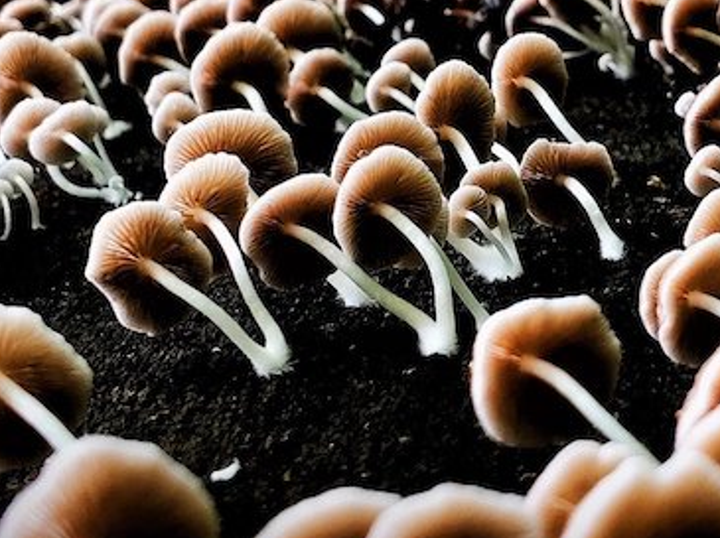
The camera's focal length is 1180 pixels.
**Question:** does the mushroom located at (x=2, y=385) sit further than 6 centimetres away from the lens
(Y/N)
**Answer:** Y.

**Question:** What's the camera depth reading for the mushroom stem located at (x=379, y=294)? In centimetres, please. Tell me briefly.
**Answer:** Estimated at 10.5 centimetres.

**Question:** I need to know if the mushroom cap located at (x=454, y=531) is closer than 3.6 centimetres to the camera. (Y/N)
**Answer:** N.

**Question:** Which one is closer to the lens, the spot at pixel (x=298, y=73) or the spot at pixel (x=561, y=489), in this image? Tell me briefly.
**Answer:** The spot at pixel (x=561, y=489) sits closer.

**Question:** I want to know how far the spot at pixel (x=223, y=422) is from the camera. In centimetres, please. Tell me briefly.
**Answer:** That's 10.2 centimetres.

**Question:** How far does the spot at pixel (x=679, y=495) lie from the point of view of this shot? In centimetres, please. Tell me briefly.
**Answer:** 6.2 centimetres.

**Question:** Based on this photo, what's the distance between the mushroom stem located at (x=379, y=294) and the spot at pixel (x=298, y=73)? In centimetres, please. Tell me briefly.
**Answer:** 4.2 centimetres

